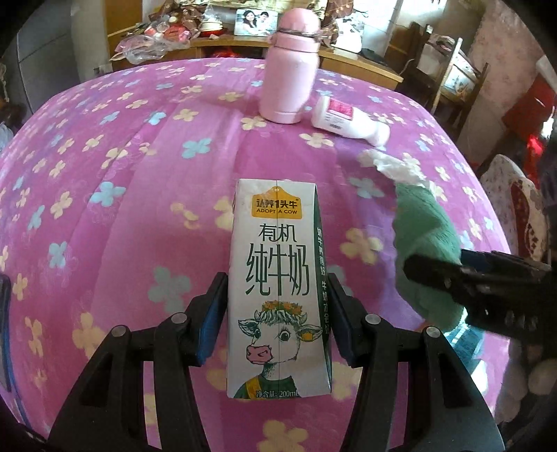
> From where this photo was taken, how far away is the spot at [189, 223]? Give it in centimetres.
around 17.7 cm
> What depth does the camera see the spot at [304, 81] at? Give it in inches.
around 8.9 in
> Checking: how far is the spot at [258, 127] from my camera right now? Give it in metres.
around 0.264 m
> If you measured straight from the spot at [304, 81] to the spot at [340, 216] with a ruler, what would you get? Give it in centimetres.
around 17.7 cm
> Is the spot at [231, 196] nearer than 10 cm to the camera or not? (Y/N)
N
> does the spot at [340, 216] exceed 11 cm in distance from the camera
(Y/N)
Y
